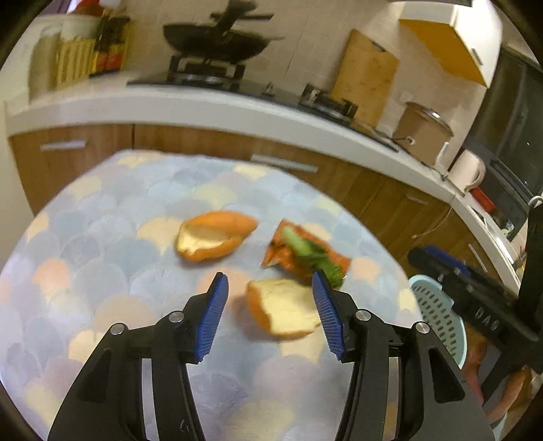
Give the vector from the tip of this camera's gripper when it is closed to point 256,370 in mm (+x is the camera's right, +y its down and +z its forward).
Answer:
(-13, 87, 13)

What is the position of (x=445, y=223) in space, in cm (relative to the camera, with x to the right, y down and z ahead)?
(72.1, -0.6, 64.7)

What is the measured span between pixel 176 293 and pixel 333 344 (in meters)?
0.15

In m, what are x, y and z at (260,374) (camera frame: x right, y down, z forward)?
(-0.009, 0.125, 0.142)

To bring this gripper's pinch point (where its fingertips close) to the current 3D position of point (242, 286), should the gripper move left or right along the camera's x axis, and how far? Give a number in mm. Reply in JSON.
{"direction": "left", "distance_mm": 29}

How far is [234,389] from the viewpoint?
12.6 cm

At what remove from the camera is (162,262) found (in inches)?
7.19

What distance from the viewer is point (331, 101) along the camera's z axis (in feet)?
1.89

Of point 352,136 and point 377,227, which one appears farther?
point 377,227

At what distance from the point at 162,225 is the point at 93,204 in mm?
104

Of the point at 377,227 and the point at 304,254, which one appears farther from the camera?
the point at 377,227

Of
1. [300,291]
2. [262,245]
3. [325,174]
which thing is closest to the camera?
[300,291]

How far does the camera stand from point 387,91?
0.78 m

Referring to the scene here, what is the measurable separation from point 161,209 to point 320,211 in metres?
0.24

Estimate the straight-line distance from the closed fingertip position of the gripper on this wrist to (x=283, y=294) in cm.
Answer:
5.5

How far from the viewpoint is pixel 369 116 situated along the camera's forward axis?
85.8 cm

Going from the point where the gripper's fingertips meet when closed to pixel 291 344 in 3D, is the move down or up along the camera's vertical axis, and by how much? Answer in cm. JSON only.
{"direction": "down", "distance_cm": 7.6}

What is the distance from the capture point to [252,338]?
164 millimetres

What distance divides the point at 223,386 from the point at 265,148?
367 millimetres

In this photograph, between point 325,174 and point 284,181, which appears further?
point 325,174

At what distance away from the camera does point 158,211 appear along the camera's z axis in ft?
0.73

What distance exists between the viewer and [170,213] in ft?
0.75

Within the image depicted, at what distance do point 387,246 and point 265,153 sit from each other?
0.66m

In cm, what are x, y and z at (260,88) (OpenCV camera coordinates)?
(-3.0, -37.2, 48.2)

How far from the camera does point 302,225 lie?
29.5 cm

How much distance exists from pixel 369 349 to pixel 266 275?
0.17 meters

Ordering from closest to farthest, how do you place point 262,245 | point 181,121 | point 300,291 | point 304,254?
point 300,291 → point 304,254 → point 262,245 → point 181,121
